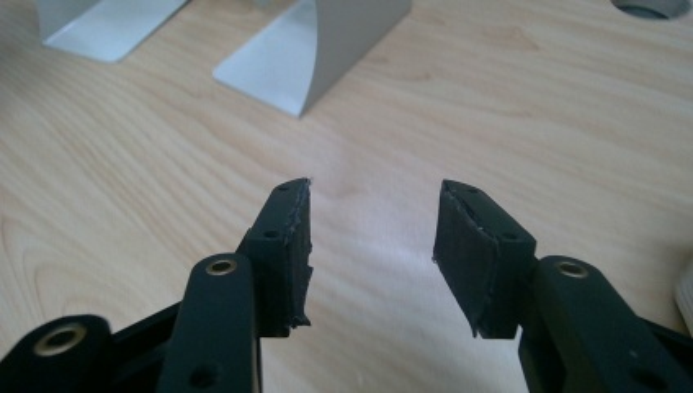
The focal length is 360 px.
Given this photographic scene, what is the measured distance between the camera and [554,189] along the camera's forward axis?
0.176 m

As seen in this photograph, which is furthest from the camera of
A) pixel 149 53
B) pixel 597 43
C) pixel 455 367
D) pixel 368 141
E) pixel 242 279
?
pixel 149 53

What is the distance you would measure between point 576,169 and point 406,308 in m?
0.115

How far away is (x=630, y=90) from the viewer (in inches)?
8.15

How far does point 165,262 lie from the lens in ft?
0.566

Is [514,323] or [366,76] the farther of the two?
[366,76]

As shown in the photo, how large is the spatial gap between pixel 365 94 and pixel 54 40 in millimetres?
273

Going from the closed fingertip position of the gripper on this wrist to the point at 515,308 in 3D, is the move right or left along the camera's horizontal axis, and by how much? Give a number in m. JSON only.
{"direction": "right", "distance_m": 0.029}

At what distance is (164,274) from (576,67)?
0.265 meters

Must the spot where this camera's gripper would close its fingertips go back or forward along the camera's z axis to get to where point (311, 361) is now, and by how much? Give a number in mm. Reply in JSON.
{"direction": "forward", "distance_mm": 30}

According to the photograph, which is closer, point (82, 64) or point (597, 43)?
point (597, 43)

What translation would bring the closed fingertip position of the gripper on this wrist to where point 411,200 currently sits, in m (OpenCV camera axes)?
(0.024, -0.004, 0.067)

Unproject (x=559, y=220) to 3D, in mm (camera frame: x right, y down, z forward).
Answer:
(101, 11, 166)

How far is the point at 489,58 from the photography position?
0.233m

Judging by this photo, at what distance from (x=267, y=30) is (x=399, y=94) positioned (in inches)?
4.92

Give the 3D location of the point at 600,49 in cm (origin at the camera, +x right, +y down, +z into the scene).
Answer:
(16.5, -9.5, 22.8)

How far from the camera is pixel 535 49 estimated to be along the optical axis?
23.4 cm

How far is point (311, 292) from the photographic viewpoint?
0.158m

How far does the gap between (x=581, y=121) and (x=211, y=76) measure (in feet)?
0.773

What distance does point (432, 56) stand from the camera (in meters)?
0.239

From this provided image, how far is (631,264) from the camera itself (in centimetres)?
15.2

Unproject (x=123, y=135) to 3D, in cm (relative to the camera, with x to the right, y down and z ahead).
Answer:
(-14.2, -3.9, 22.5)

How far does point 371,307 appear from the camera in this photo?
5.99 inches

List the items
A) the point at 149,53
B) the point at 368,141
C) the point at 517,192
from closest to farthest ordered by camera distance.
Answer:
the point at 517,192 < the point at 368,141 < the point at 149,53

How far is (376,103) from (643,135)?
0.146m

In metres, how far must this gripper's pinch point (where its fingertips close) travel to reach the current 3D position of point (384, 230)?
0.061
